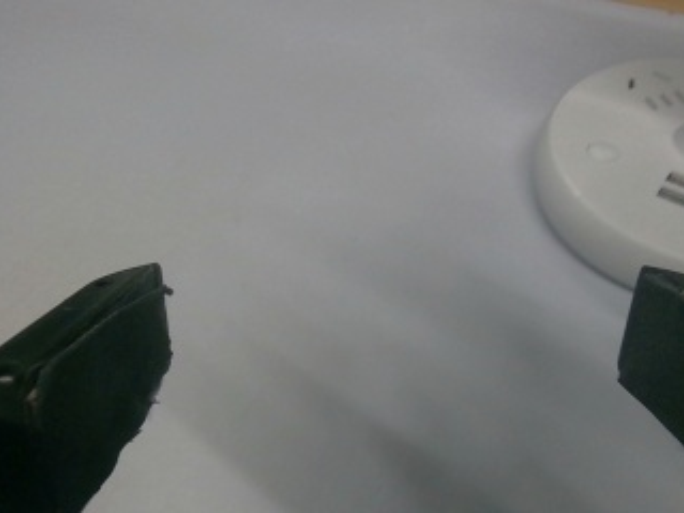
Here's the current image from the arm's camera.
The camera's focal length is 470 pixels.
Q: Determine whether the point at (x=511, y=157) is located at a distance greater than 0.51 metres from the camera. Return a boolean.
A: False
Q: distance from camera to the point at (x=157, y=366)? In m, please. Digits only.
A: 0.083
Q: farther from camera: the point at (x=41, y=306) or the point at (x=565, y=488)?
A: point at (x=41, y=306)
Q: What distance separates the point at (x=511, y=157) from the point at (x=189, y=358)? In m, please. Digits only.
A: 0.172
